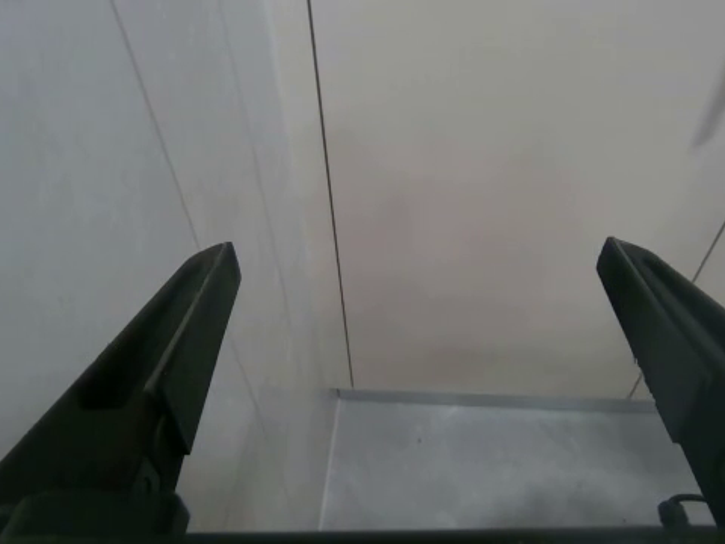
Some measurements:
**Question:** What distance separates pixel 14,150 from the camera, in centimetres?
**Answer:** 15.0 cm.

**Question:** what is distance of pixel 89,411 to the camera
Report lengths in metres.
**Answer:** 0.077 m.

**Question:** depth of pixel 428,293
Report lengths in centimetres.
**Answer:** 57.0 cm.

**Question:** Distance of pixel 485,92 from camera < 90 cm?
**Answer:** Yes.

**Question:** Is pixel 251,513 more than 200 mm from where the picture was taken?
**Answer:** Yes.

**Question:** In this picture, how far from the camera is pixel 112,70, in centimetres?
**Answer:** 19.6 cm.

